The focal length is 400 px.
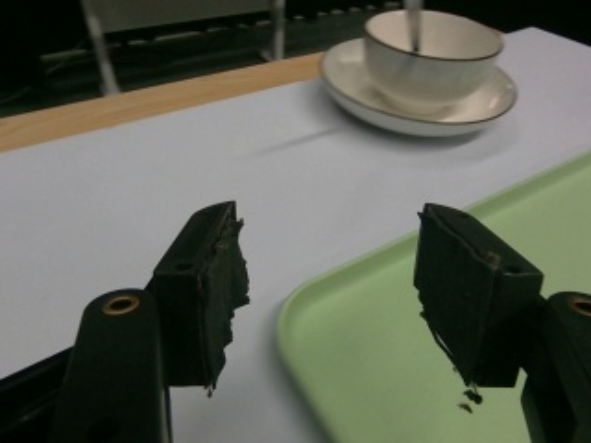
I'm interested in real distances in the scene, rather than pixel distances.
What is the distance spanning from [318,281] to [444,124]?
17.8 centimetres

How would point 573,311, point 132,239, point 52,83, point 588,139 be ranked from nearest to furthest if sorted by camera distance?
1. point 573,311
2. point 132,239
3. point 588,139
4. point 52,83

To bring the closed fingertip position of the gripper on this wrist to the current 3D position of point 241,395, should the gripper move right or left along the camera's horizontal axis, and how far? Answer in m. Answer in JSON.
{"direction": "left", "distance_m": 0.034}

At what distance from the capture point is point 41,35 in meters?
1.80

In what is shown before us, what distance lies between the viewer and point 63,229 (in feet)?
0.84

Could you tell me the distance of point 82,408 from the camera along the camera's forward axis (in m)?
0.05

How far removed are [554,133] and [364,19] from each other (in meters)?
2.41

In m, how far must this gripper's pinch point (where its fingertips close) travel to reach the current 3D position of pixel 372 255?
0.13

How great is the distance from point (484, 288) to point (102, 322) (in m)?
0.07

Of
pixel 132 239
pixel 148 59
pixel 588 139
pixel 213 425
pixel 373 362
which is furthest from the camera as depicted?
pixel 148 59

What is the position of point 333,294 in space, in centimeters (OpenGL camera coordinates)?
(2.1, -4.1, -22.6)

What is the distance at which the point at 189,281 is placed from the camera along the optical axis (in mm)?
73

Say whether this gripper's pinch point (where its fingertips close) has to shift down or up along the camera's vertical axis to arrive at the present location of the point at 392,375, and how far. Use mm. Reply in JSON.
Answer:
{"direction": "down", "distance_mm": 68}

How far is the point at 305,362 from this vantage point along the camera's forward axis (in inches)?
7.77

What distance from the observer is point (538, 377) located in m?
0.07

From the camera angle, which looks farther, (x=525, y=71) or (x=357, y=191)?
(x=525, y=71)

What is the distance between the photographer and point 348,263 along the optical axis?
22.9cm

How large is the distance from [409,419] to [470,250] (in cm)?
13.1

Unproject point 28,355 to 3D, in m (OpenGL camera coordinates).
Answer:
(-0.131, -0.066, -0.195)

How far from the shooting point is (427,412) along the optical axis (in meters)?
0.18

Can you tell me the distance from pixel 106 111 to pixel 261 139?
17.5 cm

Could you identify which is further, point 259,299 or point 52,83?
point 52,83

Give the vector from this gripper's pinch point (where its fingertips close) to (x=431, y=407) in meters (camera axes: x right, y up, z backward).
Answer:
(0.054, -0.079, -0.072)

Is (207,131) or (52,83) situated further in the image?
(52,83)

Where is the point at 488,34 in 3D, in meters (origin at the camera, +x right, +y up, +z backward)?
(0.168, 0.164, -0.349)

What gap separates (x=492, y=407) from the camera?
0.615ft

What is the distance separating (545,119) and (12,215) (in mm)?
463
